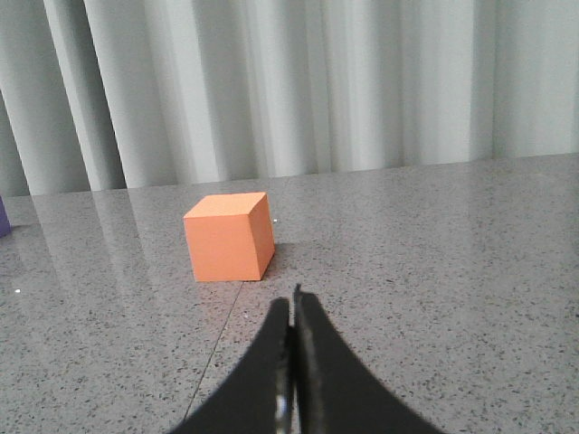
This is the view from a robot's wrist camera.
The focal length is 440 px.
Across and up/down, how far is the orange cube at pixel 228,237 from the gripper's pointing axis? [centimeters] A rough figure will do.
5 centimeters to the left, then 9 centimeters down
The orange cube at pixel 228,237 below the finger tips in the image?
no
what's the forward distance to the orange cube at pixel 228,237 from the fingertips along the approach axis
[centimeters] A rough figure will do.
24 centimeters
